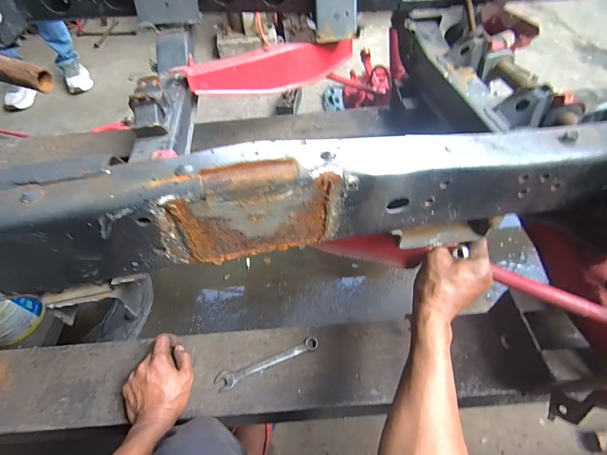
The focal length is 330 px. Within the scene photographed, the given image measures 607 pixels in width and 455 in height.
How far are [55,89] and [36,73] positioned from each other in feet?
4.777

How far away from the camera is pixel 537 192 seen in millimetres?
362

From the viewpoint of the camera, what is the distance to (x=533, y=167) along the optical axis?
0.332 m

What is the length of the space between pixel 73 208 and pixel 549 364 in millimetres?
577

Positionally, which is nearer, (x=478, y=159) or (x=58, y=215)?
(x=58, y=215)

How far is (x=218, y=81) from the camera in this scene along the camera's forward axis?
73.5 cm

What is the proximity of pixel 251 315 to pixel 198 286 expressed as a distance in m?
0.208

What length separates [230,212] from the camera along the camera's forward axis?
0.968 feet

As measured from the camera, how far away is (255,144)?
11.91 inches

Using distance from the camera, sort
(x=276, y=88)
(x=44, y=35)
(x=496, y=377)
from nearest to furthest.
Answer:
(x=496, y=377)
(x=276, y=88)
(x=44, y=35)

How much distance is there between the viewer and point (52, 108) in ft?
5.052

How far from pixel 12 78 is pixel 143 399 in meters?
0.514

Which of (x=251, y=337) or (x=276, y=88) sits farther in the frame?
(x=276, y=88)

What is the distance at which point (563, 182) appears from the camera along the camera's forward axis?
0.353 meters

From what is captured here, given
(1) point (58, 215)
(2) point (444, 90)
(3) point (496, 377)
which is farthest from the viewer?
(2) point (444, 90)

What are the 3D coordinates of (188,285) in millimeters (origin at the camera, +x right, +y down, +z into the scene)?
(-373, 188, 1057)

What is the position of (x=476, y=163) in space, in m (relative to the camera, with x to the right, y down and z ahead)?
(0.169, -0.063, 0.319)

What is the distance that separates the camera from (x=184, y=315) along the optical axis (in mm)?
997

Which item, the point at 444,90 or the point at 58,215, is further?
the point at 444,90

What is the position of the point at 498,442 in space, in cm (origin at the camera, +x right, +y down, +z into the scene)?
(45.2, 49.8, 75.6)

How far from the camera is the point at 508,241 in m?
1.078

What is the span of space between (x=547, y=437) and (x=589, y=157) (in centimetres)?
75.2

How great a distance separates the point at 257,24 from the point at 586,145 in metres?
1.776
